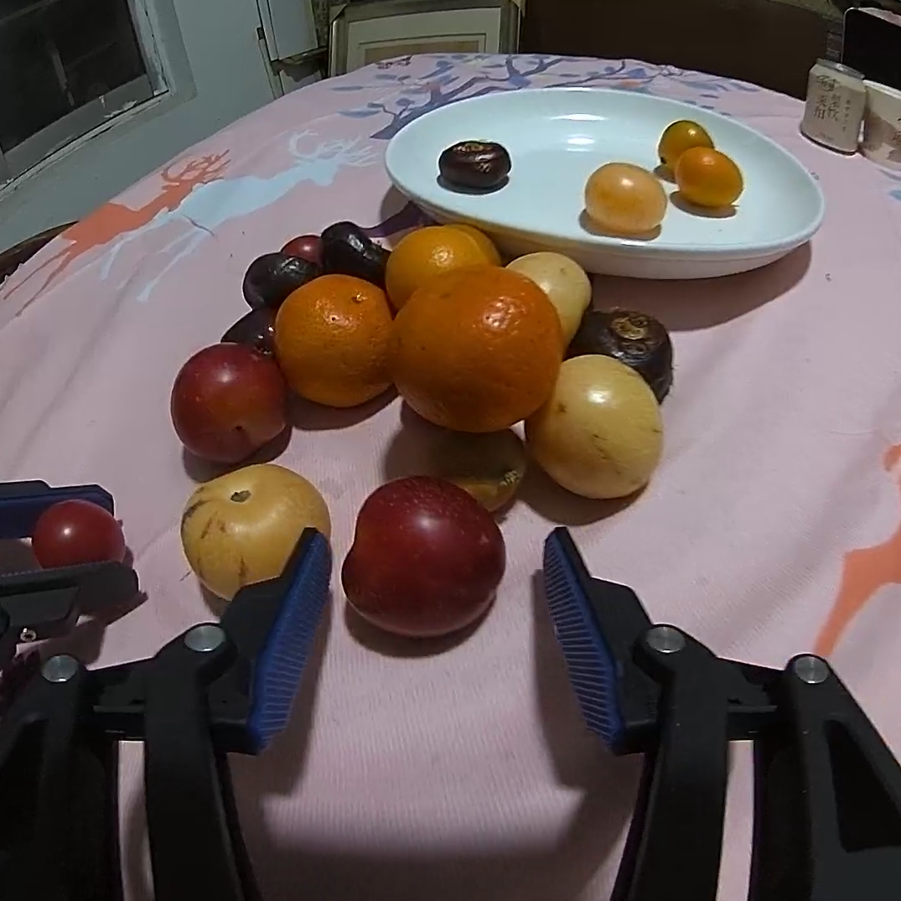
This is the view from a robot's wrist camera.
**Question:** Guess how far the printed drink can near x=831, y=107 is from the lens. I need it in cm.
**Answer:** 32.5 cm

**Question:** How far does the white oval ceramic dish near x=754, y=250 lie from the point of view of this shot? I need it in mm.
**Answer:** 171 mm

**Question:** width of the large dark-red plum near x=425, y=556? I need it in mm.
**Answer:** 35 mm

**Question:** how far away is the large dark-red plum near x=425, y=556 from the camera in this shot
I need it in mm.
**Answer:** 108 mm

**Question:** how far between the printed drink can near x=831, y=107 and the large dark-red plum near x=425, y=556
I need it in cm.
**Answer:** 54.7 cm

